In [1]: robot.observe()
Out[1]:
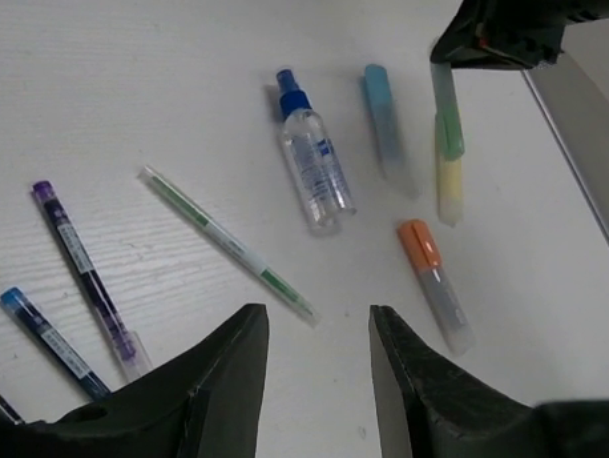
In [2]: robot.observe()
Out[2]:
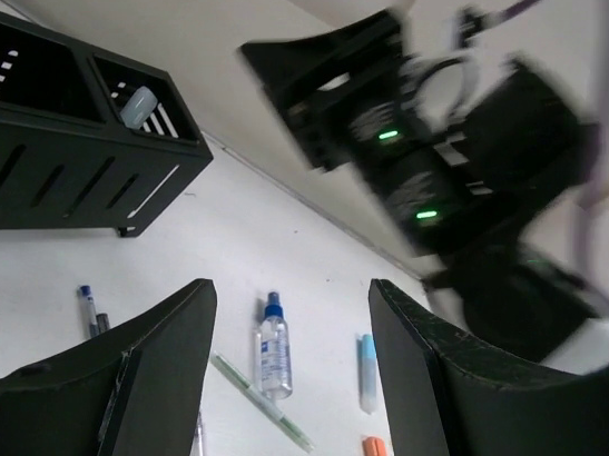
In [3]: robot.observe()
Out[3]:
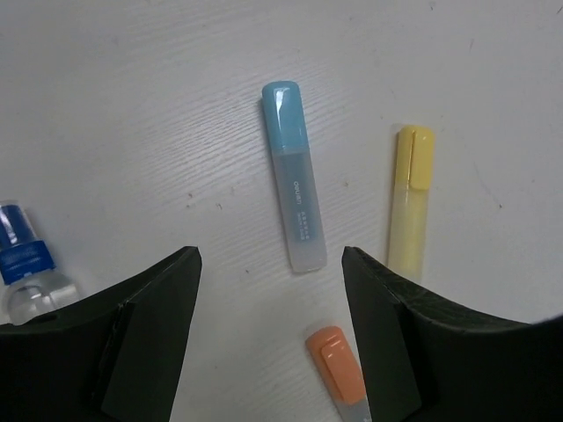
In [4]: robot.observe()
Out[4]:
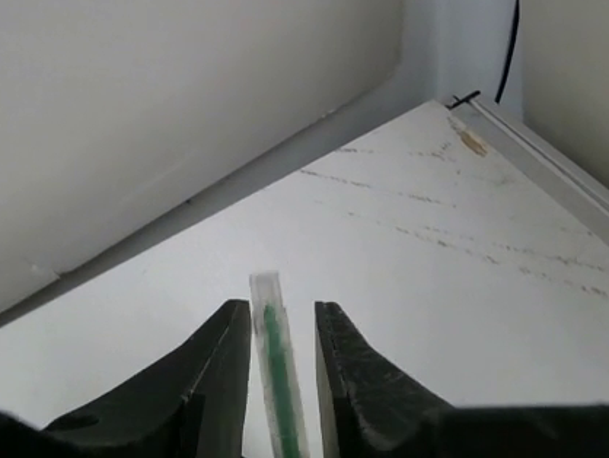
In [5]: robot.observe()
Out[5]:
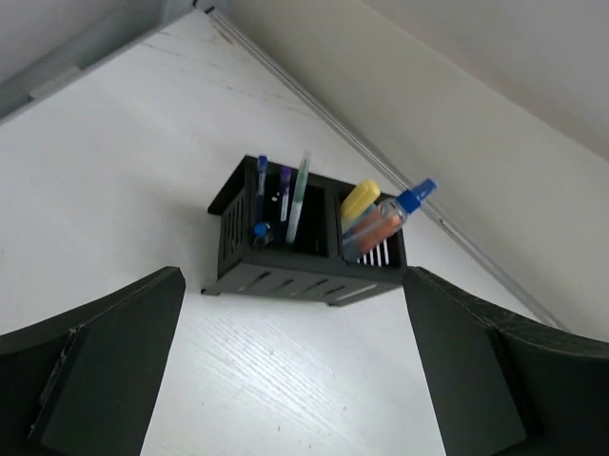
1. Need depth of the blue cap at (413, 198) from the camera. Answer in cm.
36.8 cm.
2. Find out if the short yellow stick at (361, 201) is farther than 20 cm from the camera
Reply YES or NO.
YES.
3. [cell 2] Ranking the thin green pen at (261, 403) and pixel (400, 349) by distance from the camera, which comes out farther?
The thin green pen at (261, 403).
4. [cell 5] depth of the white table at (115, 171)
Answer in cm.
41.1 cm.
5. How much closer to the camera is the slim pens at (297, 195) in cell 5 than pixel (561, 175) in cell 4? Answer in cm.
5.6 cm.
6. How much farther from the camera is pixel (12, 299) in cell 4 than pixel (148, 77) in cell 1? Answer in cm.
8.0 cm.
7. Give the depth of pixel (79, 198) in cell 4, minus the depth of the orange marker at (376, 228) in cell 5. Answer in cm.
5.9 cm.
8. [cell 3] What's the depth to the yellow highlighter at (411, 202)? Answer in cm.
23.3 cm.
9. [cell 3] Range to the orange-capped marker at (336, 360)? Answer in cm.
21.2 cm.
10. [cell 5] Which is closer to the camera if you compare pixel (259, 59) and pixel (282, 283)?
Pixel (282, 283).
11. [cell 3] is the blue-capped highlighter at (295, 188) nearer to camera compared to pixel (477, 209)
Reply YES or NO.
YES.
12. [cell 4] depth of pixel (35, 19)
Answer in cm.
33.9 cm.
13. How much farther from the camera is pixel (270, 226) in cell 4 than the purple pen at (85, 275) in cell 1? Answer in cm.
12.1 cm.
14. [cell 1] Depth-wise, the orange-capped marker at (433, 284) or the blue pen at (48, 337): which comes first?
The blue pen.
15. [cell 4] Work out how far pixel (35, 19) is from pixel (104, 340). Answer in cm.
20.3 cm.
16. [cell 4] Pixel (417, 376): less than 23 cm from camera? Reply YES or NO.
NO.
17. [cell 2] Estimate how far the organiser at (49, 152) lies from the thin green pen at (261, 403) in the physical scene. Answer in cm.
29.8 cm.
